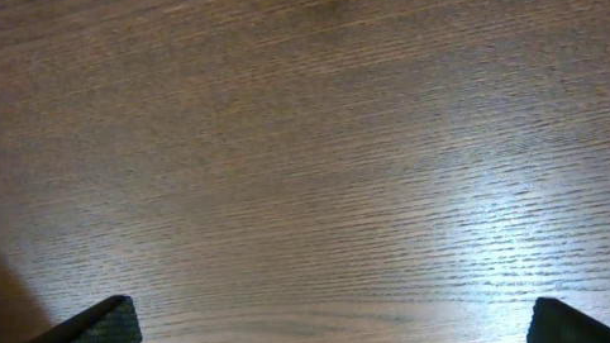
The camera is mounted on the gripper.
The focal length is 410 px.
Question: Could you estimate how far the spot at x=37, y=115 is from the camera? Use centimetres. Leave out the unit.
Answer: 17.1

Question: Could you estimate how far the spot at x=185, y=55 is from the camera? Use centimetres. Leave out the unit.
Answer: 15.4

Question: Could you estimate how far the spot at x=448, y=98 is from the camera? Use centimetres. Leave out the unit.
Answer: 15.3

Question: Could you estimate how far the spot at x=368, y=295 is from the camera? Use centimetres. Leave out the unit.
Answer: 20.1

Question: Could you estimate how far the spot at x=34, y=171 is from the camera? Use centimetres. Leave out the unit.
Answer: 18.3

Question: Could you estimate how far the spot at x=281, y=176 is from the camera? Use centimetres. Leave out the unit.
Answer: 17.4

